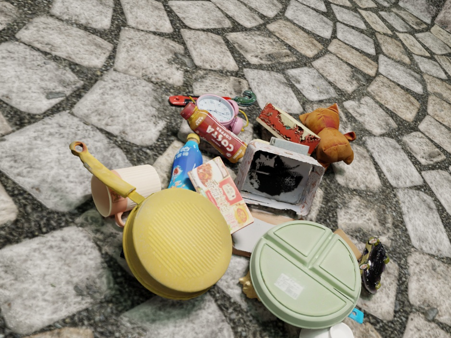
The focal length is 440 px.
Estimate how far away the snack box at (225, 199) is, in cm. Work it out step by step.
Endpoints: (203, 163), (238, 230)
Real size: about 15.3 cm
Size in pixels = sqrt((238 - 203)^2 + (230 - 163)^2) = 76 px
Distance from the camera = focal length * real size / size in pixels = 440 * 15.3 / 76 = 88.6 cm
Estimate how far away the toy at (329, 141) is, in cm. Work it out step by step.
Endpoints: (323, 107), (346, 164)
Real size: about 17.1 cm
Size in pixels = sqrt((346 - 323)^2 + (164 - 107)^2) = 61 px
Distance from the camera = focal length * real size / size in pixels = 440 * 17.1 / 61 = 123.3 cm
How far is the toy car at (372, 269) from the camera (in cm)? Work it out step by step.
Endpoints: (381, 242), (364, 288)
Real size: about 11.4 cm
Size in pixels = sqrt((381 - 364)^2 + (288 - 242)^2) = 49 px
Distance from the camera = focal length * real size / size in pixels = 440 * 11.4 / 49 = 102.4 cm
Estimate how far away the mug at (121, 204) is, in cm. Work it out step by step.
Endpoints: (91, 188), (161, 188)
Real size: about 13.6 cm
Size in pixels = 161 - 91 = 70 px
Distance from the camera = focal length * real size / size in pixels = 440 * 13.6 / 70 = 85.5 cm
